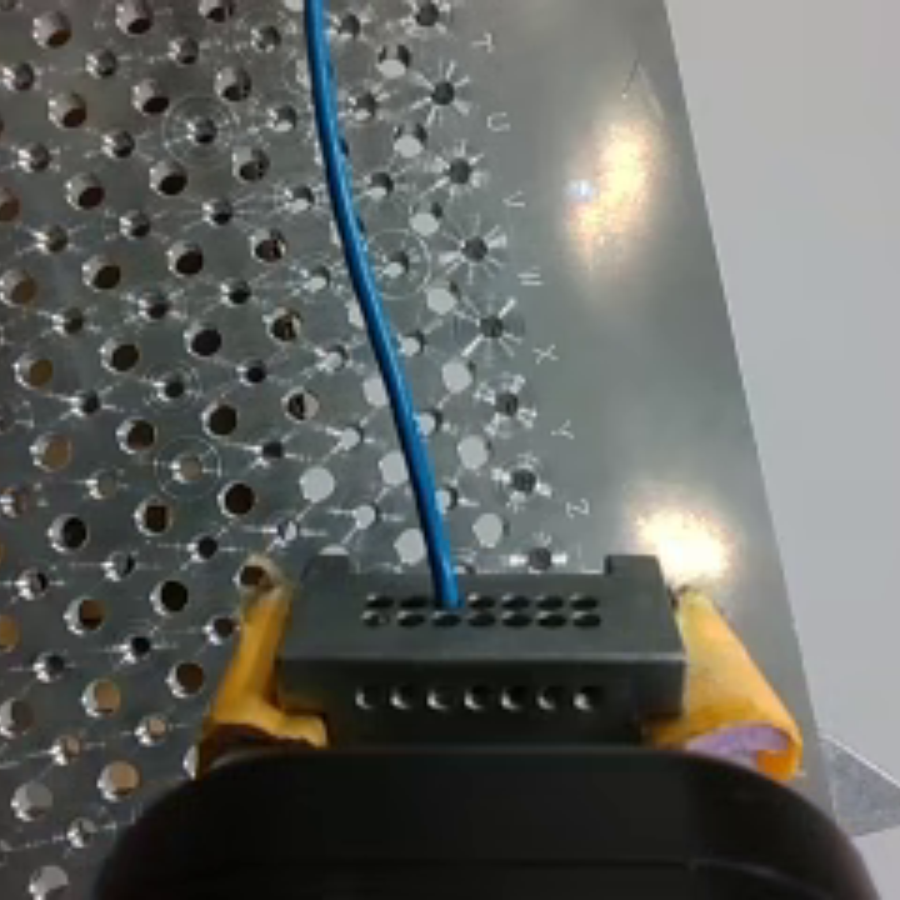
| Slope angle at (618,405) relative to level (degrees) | 1 |
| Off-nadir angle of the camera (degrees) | 7 |
